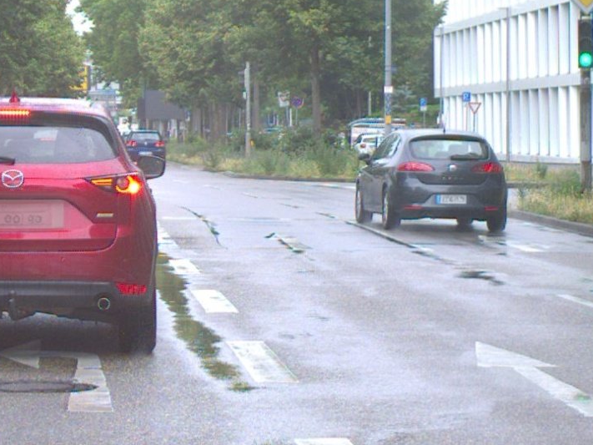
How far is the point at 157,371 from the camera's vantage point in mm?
17569

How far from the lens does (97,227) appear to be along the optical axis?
17415 millimetres

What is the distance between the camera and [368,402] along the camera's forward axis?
15.5m

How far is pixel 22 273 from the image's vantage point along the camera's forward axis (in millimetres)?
17273

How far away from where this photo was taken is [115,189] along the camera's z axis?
17413mm

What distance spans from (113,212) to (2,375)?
1298 mm

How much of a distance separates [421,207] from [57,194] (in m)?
23.3

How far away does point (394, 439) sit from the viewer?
13.9 metres

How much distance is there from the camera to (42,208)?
17.4 meters

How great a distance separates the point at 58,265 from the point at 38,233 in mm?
227

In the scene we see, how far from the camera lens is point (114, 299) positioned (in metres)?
17.4

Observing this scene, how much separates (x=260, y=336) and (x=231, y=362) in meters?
2.39

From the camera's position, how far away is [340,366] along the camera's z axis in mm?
17827

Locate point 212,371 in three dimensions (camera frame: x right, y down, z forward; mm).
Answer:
(-505, 887, 17176)

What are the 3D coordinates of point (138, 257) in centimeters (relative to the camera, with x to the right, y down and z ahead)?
(-96, 21, 1737)

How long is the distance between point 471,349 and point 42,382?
3904mm

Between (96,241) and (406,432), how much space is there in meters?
3.75

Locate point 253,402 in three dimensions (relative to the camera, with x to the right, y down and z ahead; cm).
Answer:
(-23, 96, 1547)
